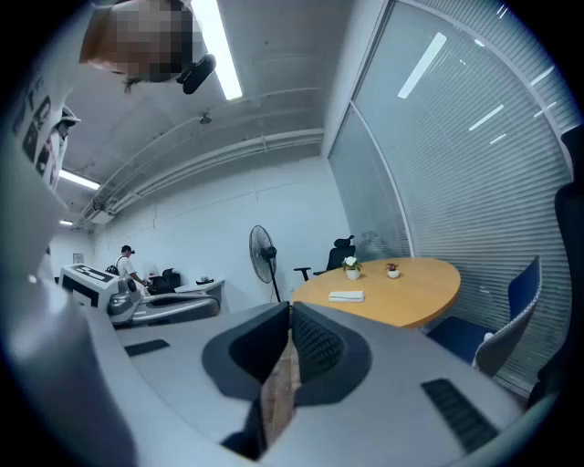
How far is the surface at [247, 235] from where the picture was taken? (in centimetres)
The camera is 226.9 centimetres from the surface at [247, 235].
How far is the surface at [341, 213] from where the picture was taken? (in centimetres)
Estimated at 222.8 centimetres.
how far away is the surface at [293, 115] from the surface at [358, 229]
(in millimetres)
I'd say 2474 millimetres.
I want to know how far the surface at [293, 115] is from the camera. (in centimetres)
It's roughly 219.8 centimetres from the lens.
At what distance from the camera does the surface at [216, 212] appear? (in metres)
Approximately 2.333 metres.
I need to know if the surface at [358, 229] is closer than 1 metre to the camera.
No
